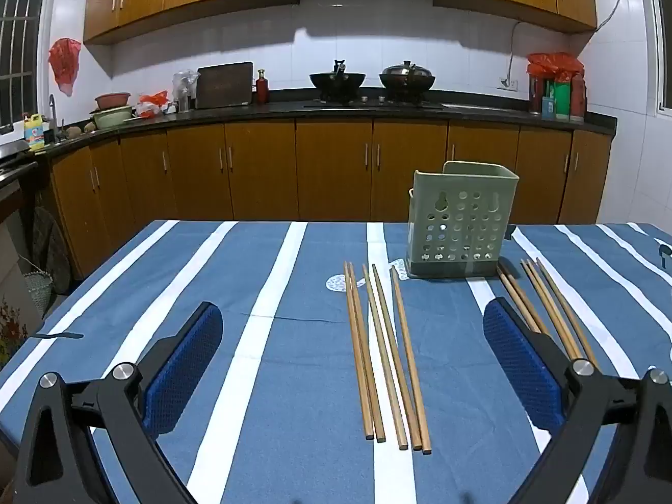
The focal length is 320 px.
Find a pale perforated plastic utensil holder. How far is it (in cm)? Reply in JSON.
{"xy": [460, 206], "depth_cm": 37.4}
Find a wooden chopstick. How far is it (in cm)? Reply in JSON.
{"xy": [395, 276], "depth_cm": 41.2}
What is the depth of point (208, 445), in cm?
17.6
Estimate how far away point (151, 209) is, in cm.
169.0
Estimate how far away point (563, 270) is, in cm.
41.3
